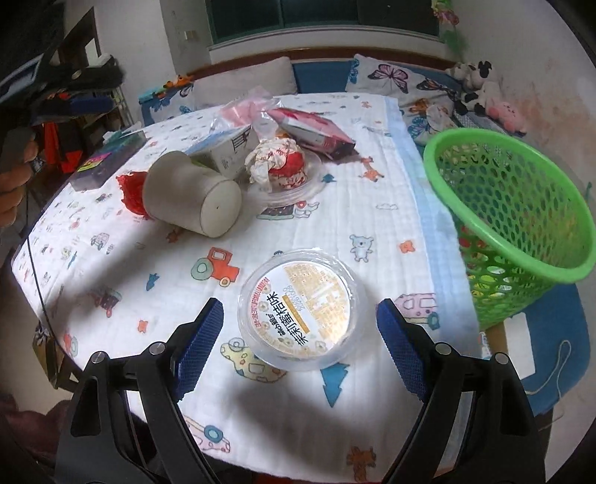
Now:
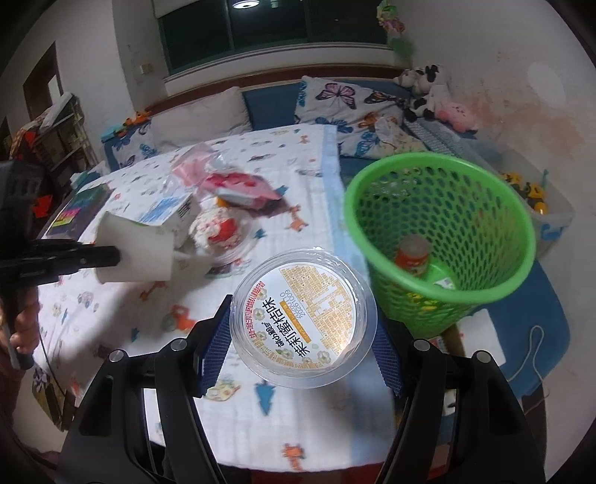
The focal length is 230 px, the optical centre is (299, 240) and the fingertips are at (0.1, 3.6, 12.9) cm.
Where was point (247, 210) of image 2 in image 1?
[314, 152]
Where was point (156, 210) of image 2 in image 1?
[203, 142]
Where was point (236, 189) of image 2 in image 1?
[307, 122]
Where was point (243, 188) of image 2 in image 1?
[314, 123]
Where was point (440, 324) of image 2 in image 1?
[495, 317]
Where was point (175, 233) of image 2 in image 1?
[225, 165]
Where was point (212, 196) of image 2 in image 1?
[276, 130]
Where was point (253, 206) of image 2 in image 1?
[322, 148]
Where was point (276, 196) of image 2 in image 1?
[350, 139]
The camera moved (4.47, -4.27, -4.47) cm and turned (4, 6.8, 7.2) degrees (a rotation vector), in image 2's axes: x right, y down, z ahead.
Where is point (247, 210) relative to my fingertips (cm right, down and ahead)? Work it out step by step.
Same point in image 1: (314, 152)
Lens distortion: too large to triangulate
Depth by eye: about 32.8 cm
Right of the camera: about -7.6 cm
Down from the camera: about -4.3 cm
Offset = (right, down, depth) - fingertips = (-7.6, -4.3, 32.8) - (0.1, 3.6, 12.9) = (-7.7, -7.9, 19.9) cm
Between the fingers? no
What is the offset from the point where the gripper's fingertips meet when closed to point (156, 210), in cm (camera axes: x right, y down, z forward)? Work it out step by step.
Same point in image 1: (203, 142)
Lens distortion: too large to triangulate
Depth by eye: about 28.2 cm
Right of the camera: about -20.5 cm
Down from the camera: about -4.3 cm
Offset = (right, down, depth) - fingertips = (-20.5, -4.3, 28.2) - (0.1, 3.6, 12.9) = (-20.6, -7.9, 15.3) cm
Between the fingers? no
